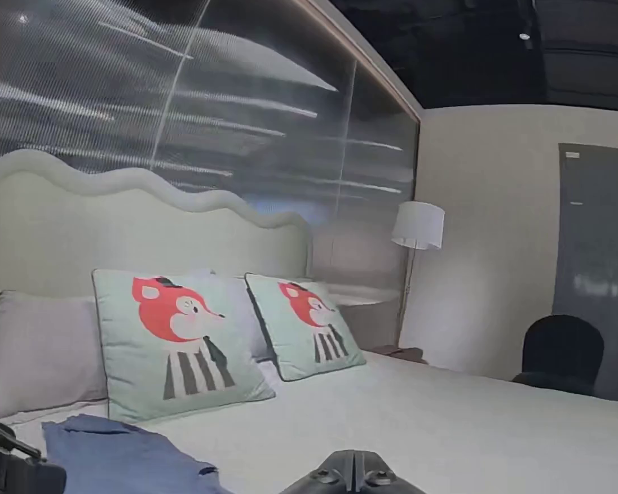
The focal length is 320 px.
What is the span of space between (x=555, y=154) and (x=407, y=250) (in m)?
1.664

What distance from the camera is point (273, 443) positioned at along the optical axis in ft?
1.703

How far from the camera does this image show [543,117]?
230.5 cm

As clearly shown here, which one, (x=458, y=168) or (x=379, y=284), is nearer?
(x=379, y=284)

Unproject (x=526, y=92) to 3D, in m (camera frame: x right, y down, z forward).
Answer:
(1.973, -1.631, 2.429)

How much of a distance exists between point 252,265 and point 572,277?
2.421m

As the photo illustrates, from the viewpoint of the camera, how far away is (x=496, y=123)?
2.597m

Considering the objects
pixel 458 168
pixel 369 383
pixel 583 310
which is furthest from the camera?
pixel 458 168

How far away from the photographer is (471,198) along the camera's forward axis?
8.671 feet

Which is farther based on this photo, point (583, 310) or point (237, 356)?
point (583, 310)

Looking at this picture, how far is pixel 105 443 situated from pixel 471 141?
3.280 m

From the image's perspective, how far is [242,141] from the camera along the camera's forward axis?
147.4 centimetres

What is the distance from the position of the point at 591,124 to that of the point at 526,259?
1.474 metres

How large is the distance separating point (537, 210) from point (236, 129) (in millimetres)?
2383

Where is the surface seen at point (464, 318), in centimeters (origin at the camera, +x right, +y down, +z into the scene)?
(133.2, 58.5, 247.8)

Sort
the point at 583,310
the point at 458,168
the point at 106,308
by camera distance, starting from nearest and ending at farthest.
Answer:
the point at 106,308
the point at 583,310
the point at 458,168

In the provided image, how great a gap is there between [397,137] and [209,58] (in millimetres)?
1915

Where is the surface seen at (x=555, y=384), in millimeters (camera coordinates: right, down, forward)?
(1235, 645, 1168)

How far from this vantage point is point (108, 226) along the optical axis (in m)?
0.954

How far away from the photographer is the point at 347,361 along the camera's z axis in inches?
42.78

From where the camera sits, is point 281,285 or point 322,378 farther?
point 281,285

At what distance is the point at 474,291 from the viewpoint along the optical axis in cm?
247.5

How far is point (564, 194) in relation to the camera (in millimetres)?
2123
